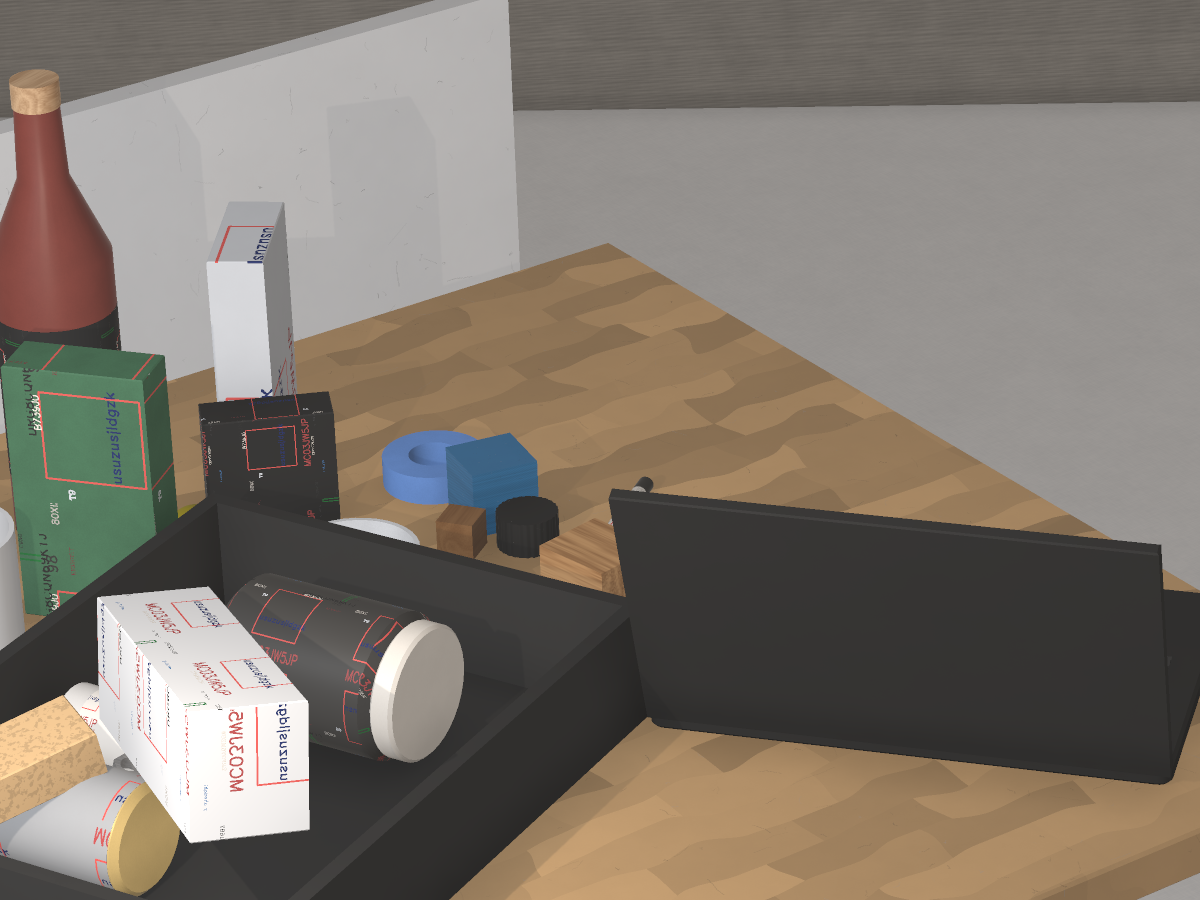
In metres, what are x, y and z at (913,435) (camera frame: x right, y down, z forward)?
(0.202, -0.009, 3.024)

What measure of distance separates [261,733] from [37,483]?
42.0 cm

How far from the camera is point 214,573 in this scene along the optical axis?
111.23 inches

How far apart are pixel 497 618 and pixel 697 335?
481mm

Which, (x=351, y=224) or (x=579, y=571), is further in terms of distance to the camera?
(x=351, y=224)

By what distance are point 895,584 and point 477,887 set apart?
28.2 cm

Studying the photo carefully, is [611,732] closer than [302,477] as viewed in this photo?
Yes

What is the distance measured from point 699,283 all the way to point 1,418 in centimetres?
222.9

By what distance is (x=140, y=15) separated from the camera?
229.00 inches

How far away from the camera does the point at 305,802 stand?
8.059ft

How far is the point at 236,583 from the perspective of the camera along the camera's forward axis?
2.831 metres

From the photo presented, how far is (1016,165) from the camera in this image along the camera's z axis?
18.558ft

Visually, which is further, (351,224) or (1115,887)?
(351,224)

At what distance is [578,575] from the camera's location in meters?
2.778

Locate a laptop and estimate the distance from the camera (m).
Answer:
(909, 636), 2.591 m

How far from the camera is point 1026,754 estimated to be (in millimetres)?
2642

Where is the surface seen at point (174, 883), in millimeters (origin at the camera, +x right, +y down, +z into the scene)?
(-233, 238, 2570)

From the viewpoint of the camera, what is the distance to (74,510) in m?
2.806
